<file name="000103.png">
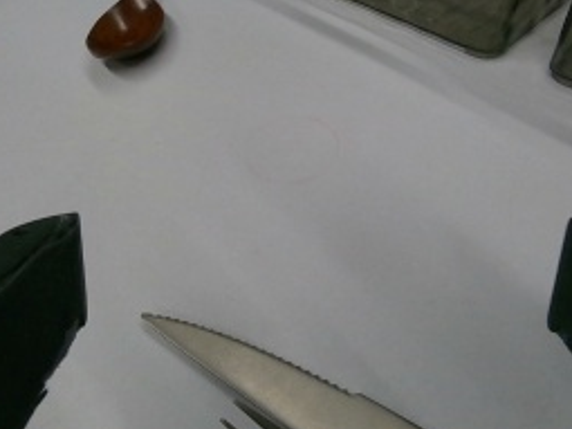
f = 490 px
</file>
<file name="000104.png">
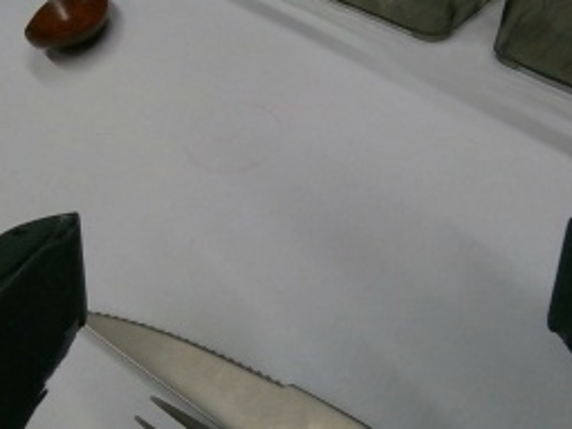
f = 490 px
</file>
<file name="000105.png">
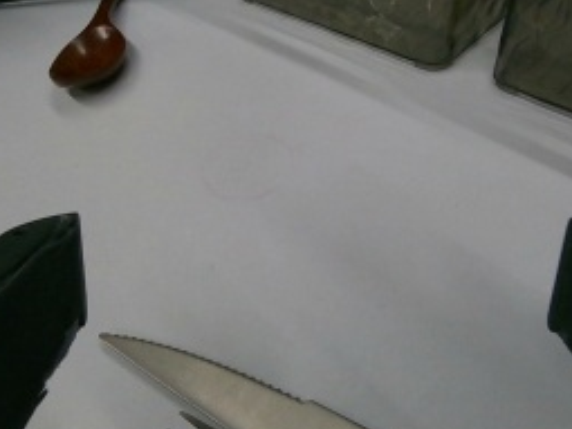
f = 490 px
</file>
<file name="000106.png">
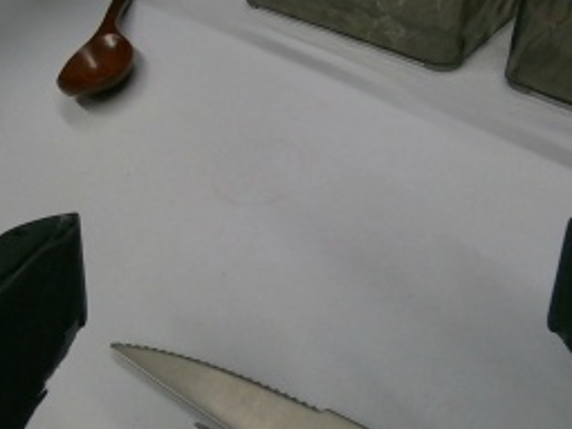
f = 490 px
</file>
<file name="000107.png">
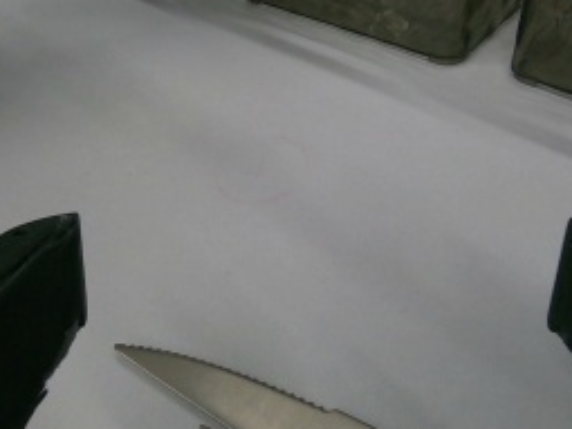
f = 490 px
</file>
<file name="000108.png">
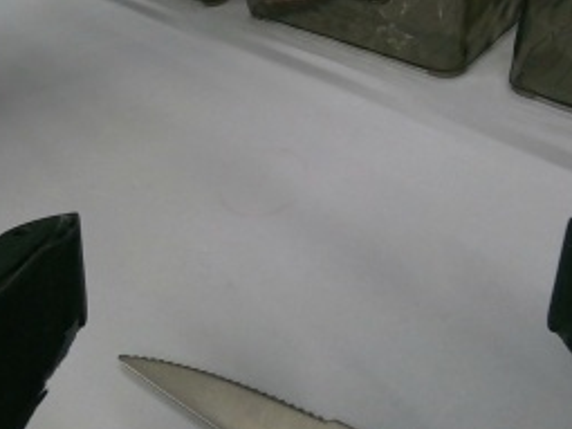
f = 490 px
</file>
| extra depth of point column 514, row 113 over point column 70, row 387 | 4.7cm |
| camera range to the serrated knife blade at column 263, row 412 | 14.3cm |
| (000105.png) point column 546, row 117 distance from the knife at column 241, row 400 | 16.4cm |
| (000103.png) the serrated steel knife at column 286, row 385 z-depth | 14.3cm |
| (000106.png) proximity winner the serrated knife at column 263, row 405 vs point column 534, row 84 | the serrated knife at column 263, row 405 |
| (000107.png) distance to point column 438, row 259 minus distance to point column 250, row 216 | -2.5cm |
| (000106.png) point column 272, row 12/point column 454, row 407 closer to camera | point column 454, row 407 |
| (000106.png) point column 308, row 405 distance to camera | 14.2cm |
